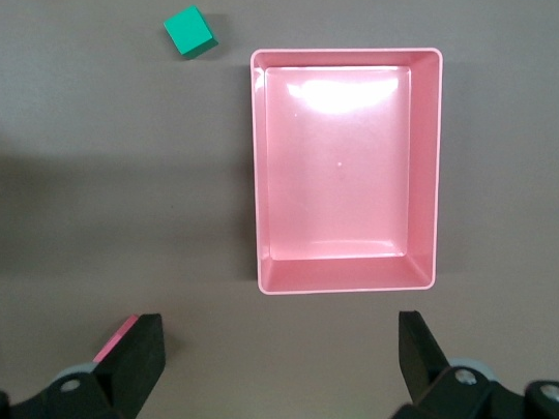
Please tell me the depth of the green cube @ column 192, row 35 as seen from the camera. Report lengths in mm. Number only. 535
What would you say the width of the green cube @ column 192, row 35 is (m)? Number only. 0.050
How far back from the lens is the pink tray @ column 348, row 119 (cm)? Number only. 60.7
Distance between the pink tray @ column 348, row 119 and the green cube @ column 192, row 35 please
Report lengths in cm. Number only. 25.0
